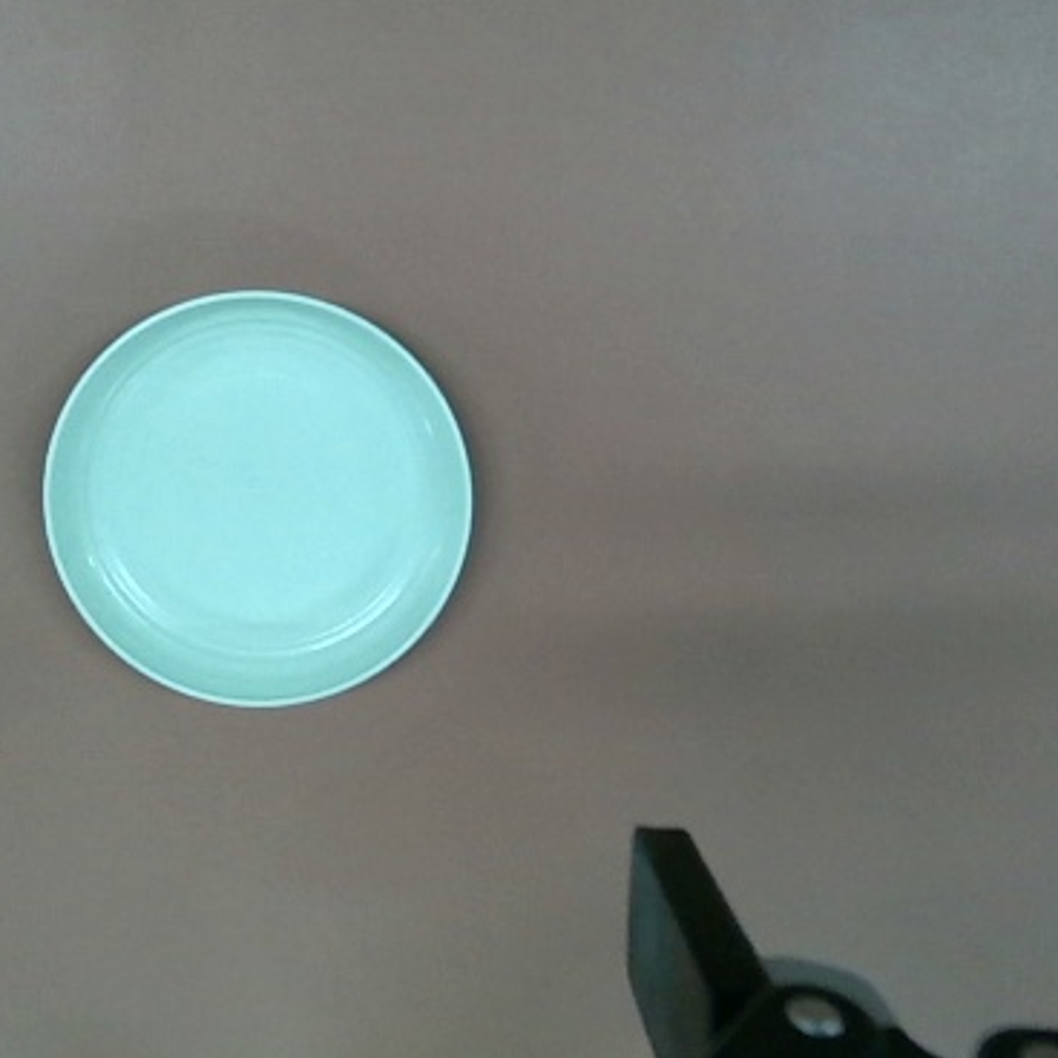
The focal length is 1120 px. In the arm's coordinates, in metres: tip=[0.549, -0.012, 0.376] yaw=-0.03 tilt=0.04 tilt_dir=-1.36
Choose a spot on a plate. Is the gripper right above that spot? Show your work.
Plate: at (260, 501)
Where the gripper would land: (348, 451)
Error right in the picture ≈ -0.043 m
Error up in the picture ≈ -0.024 m
Picture right, in the arm's axes = (cos(yaw), sin(yaw)) = (cos(-0.03), sin(-0.03)) = (1.000, -0.030)
Picture up, in the arm's axes = (-sin(yaw), cos(yaw)) = (0.030, 1.000)
Move = error right · picture right + error up · picture up = -0.043 · (1.000, -0.030) + (-0.024) · (0.030, 1.000) = (-0.044, -0.023) m
Target = tip + move = (0.549, -0.012) + (-0.044, -0.023) = (0.505, -0.035) m
Length of the move = √((-0.044)² + (-0.023)²) = 0.050 m
Lined up (within 0.02 m)? 0.050 ≥ 0.02, so no
